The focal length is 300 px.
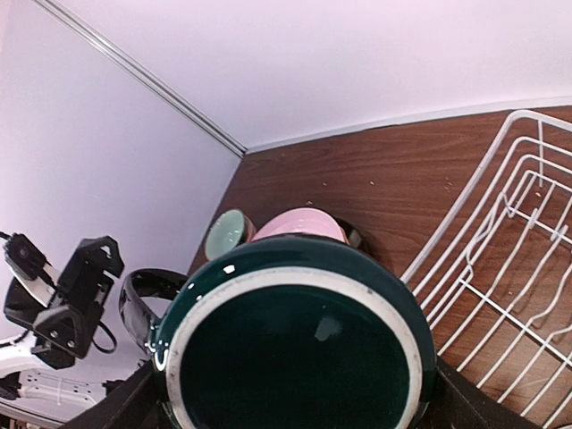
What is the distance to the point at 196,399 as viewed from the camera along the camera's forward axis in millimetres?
75

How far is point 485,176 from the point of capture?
0.370 metres

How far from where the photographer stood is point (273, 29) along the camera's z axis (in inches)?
19.19

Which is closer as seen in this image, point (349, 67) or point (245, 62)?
point (349, 67)

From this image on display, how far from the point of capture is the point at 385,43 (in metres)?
0.425

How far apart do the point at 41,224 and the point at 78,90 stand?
0.358 metres

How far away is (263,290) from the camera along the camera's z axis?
0.075 meters

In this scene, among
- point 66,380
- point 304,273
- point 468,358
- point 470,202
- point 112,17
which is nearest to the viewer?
point 304,273

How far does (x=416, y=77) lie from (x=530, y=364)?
0.461 meters

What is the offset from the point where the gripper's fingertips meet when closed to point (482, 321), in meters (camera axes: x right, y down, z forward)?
(0.222, 0.072, 0.197)

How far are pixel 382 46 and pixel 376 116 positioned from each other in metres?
0.175

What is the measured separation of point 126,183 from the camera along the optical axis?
2.378ft

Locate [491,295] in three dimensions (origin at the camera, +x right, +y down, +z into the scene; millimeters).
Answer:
(238, 98, 297)

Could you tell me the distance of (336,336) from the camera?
0.245 ft

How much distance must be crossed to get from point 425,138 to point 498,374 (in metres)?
0.387

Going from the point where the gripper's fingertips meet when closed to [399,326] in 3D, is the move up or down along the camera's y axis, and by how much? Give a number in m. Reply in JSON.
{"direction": "up", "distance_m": 0.026}

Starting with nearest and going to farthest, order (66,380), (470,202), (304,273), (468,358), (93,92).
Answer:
1. (304,273)
2. (468,358)
3. (470,202)
4. (66,380)
5. (93,92)

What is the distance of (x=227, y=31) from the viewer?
0.527 meters

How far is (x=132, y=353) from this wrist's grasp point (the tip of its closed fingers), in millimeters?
856

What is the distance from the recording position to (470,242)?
1.030ft

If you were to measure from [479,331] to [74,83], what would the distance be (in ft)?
3.206

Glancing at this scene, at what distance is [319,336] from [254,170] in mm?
773

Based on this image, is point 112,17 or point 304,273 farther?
point 112,17

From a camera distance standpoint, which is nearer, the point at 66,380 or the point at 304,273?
the point at 304,273

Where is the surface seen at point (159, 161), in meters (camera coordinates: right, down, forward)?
(-0.367, -0.143, 0.790)

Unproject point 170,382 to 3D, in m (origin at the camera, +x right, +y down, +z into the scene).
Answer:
(-0.035, 0.050, 0.075)

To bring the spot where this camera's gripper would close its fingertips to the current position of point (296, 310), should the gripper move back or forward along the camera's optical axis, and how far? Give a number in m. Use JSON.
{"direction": "back", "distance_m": 0.017}
